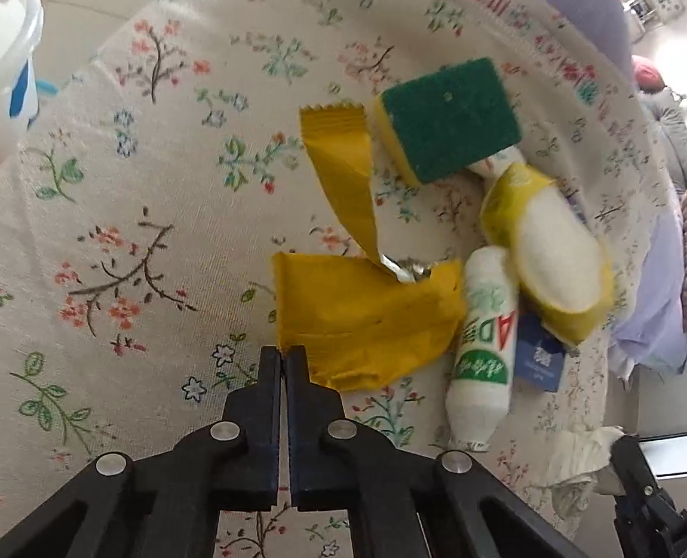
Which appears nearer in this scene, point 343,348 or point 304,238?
point 343,348

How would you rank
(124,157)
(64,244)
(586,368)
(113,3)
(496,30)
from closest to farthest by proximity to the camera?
(64,244), (124,157), (496,30), (586,368), (113,3)

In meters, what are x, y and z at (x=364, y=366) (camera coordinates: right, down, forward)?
(0.010, 0.039, 0.160)

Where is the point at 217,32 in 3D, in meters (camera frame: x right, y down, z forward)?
(-0.071, -0.150, 0.177)

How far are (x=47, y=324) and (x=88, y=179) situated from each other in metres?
0.064

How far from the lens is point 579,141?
0.858ft

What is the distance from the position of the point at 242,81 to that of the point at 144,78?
0.183 ft

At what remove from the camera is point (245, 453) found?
7.4cm

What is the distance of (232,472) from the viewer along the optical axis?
69 millimetres

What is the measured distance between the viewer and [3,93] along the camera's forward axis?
0.375ft

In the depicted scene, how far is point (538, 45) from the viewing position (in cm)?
21.8

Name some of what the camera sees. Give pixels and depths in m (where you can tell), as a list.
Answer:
- green sponge (449, 117): 0.201 m
- floral cloth (127, 242): 0.130 m
- torn yellow wrapper (367, 318)
- white bottle (484, 340): 0.183 m

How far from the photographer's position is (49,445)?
9.4 cm

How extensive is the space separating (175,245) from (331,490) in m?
0.116

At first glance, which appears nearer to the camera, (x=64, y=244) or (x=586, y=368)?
(x=64, y=244)

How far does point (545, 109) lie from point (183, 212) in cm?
28.4

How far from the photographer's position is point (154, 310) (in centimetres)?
13.1

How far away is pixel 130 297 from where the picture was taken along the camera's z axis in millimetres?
127
